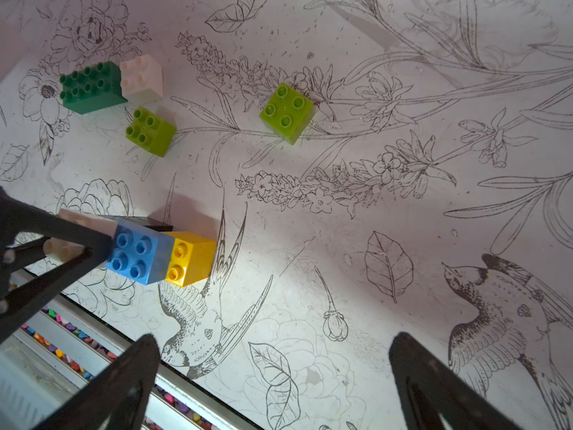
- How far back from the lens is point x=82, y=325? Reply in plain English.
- The camera is separated from point x=82, y=325 by 23.8 cm.
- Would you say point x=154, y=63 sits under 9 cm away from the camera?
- no
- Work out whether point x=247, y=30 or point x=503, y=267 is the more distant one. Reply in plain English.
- Seen from the camera, of point x=247, y=30 and point x=503, y=267 the further one is point x=247, y=30.
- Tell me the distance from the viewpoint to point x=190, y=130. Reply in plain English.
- Point x=190, y=130 has a depth from the camera of 22.8 cm.
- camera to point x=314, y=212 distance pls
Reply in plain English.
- Point x=314, y=212 is at a depth of 20.1 cm.
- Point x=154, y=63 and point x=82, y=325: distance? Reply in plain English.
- The distance of point x=154, y=63 from point x=82, y=325 is about 25.7 cm.
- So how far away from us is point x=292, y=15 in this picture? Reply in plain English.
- Point x=292, y=15 sits 21.3 cm from the camera.
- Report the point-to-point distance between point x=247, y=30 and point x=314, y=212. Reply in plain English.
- Point x=247, y=30 and point x=314, y=212 sit about 17.0 cm from each other.
